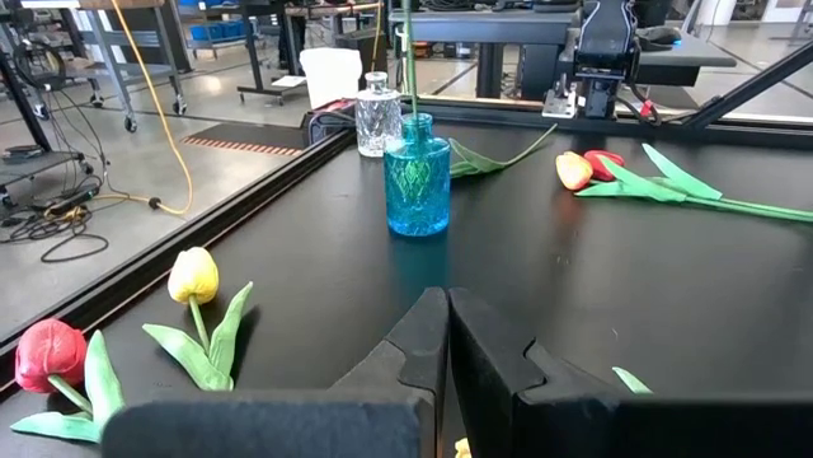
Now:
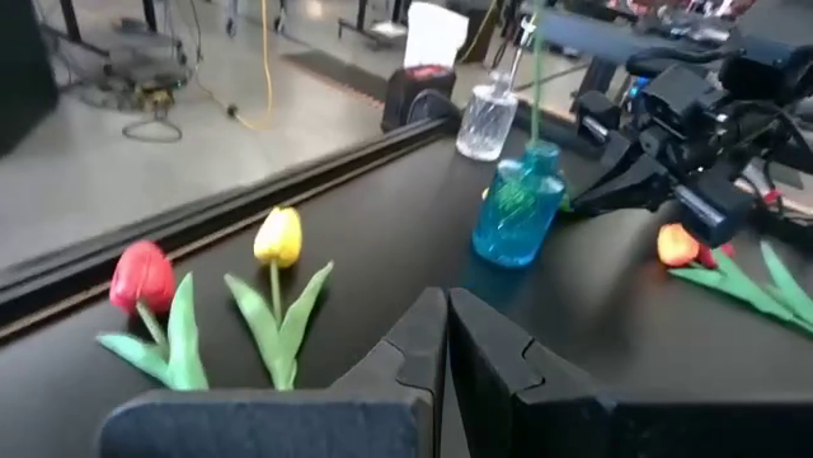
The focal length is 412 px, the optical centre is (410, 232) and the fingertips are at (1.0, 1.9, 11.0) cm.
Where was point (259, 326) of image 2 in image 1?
[187, 358]
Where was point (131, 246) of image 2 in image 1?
[30, 328]
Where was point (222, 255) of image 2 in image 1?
[140, 312]
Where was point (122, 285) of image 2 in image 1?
[26, 365]
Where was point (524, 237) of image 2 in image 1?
[430, 203]
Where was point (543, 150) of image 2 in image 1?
[417, 118]
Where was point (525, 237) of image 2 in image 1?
[431, 202]
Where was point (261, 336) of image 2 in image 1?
[190, 366]
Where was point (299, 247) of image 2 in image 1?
[216, 279]
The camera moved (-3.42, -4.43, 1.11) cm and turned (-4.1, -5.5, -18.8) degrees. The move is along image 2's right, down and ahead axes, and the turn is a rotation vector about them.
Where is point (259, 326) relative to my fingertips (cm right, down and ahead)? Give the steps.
Match in image 1: (187, 358)
Lens distortion: small
Without the rotation = (187, 358) rotated by (4.1, 5.5, 18.8) degrees = (216, 255)
Parallax in y = 255 − 326 = -71 px
Pixels from centre = 255 − 232 = 23 px
Depth = (focal length × move down − pixels from centre × move ahead) / parallax = (412 × (-4.43) − 23 × 1.11) / (-71) = (-1825.16 − 25.53) / (-71) = -1850.69 / (-71) = 26.1 cm
Right of the camera = (x − centre x) × depth / focal length = (259 − 410) × 26.1 / 412 = -9.6 cm
Down from the camera = (y − centre y) × depth / focal length = (326 − 232) × 26.1 / 412 = 6.0 cm
Offset = (right, down, depth) − fingertips = (-9.6, 6.0, 26.1) − (1.0, 1.9, 11.0) = (-10.6, 4.1, 15.1) cm
Between the fingers? no
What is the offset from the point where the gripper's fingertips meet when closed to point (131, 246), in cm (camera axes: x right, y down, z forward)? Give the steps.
Match in image 1: (30, 328)
Lens distortion: small
Without the rotation = (30, 328) rotated by (4.1, 5.5, 18.8) degrees = (93, 181)
Parallax in y = 181 − 246 = -65 px
Pixels from centre = 181 − 232 = -51 px
Depth = (focal length × move down − pixels from centre × move ahead) / parallax = (412 × (-4.43) − (-51) × 1.11) / (-65) = (-1825.16 − (-56.61)) / (-65) = -1768.55 / (-65) = 27.2 cm
Right of the camera ≈ -18.6 cm
Down from the camera ≈ 0.9 cm
Offset = (right, down, depth) − fingertips = (-18.6, 0.9, 27.2) − (1.0, 1.9, 11.0) = (-19.6, -1.0, 16.2) cm
Between the fingers? no
